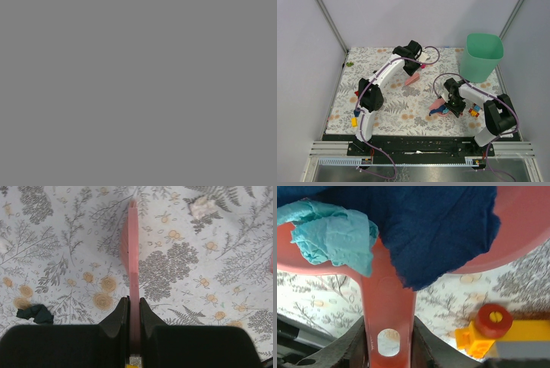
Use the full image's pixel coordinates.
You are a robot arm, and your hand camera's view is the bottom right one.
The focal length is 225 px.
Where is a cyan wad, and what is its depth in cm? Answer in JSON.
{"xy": [324, 233], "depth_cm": 7.8}
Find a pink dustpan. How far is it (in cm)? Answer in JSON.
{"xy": [531, 228], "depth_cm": 8.8}
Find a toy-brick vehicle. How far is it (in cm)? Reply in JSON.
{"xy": [531, 332], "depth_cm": 18.6}
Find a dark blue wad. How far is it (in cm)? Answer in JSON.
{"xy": [438, 212], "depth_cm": 8.0}
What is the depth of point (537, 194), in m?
0.089
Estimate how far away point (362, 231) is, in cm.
7.8
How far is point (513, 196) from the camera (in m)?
0.096
